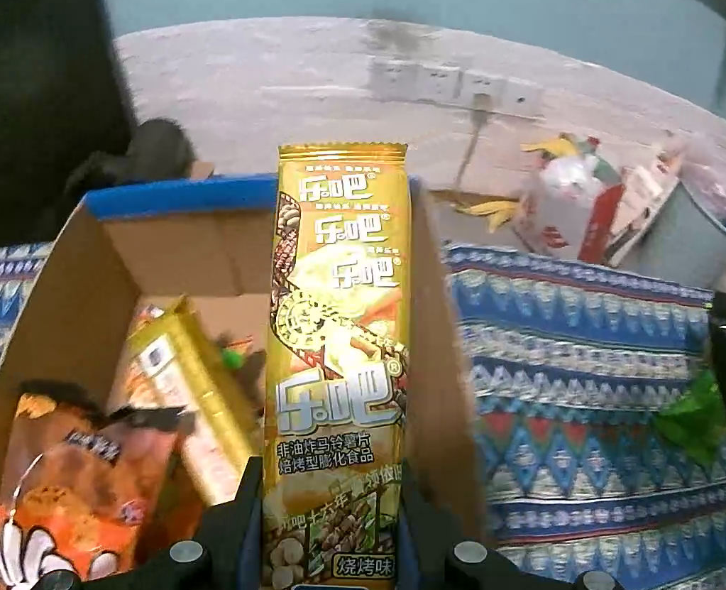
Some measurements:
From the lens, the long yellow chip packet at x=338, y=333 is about 10 cm away.
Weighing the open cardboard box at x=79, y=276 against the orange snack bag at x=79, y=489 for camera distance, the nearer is the orange snack bag.
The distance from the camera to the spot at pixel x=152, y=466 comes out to 16 cm.
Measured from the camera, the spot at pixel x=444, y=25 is 67 cm away.
